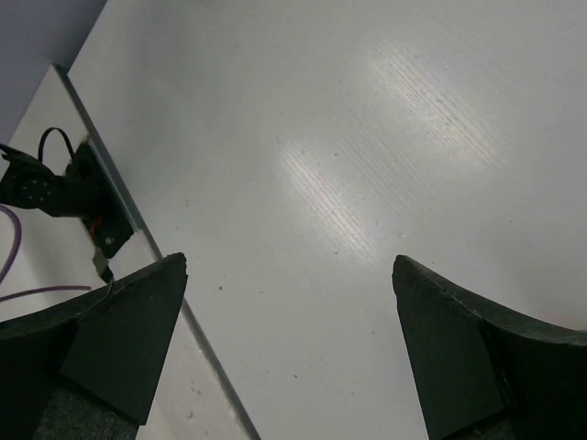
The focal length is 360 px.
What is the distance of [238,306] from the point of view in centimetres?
43.5

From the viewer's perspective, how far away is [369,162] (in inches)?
14.13

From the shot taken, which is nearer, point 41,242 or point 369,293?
point 369,293

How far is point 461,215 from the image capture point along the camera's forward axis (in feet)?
1.03

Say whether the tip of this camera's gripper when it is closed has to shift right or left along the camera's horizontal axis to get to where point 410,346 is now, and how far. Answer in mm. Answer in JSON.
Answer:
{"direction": "right", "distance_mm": 44}

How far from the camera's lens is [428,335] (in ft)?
0.35

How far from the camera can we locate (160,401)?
50.0 centimetres

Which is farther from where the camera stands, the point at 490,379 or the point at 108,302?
the point at 108,302

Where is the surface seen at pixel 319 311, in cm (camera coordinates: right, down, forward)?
(2.0, 9.8, 38.1)

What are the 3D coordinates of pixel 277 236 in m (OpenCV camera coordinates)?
(-0.026, 0.020, 0.410)

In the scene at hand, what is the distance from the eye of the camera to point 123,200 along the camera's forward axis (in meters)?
0.55

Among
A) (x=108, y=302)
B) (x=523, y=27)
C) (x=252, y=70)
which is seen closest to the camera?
(x=108, y=302)

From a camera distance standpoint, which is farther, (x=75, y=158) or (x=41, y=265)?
(x=41, y=265)

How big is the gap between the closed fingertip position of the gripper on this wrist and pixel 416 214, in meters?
0.22

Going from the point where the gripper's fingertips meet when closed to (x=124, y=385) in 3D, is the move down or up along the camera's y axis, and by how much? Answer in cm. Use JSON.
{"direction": "down", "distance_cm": 2.8}

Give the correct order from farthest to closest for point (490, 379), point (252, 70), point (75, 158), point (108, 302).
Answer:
point (75, 158) → point (252, 70) → point (108, 302) → point (490, 379)

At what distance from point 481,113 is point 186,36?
1.307ft

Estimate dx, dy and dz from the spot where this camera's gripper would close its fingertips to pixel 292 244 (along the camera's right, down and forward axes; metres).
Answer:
(-0.004, 0.010, 0.251)

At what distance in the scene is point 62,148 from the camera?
24.96 inches

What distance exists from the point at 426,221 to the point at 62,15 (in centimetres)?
69.1

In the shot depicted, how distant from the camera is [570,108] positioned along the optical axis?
0.28 metres

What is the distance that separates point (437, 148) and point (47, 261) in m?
0.71

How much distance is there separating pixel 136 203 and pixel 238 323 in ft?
0.82

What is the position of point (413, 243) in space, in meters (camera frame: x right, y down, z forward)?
(0.105, 0.023, 0.335)

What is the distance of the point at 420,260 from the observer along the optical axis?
331 mm

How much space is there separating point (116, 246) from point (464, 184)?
486 mm

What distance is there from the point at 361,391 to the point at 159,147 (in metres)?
0.41
